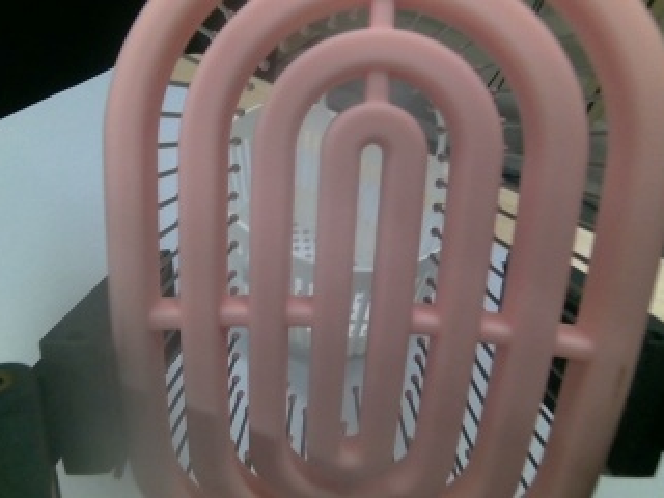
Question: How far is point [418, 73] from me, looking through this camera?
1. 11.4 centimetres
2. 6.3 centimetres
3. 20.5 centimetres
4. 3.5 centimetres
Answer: 2

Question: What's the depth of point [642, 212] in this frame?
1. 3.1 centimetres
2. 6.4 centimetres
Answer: 2

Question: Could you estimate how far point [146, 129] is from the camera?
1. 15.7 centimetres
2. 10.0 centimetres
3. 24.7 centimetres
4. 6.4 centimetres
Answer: 4

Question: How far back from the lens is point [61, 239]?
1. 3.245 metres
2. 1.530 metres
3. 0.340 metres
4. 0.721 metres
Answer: 3

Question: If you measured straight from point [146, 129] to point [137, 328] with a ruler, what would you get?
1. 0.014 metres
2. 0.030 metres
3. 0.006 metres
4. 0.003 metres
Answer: 2

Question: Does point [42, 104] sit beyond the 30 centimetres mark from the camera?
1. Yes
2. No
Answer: 1

